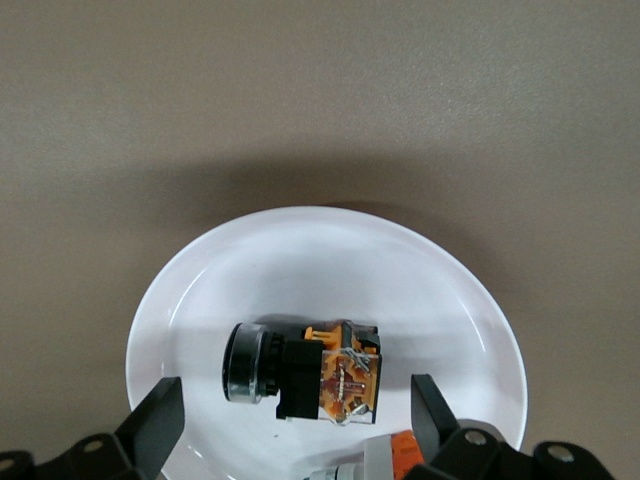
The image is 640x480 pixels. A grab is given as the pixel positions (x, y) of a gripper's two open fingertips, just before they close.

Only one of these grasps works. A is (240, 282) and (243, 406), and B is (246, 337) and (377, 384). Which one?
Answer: A

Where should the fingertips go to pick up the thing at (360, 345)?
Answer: [[220, 327], [387, 399]]

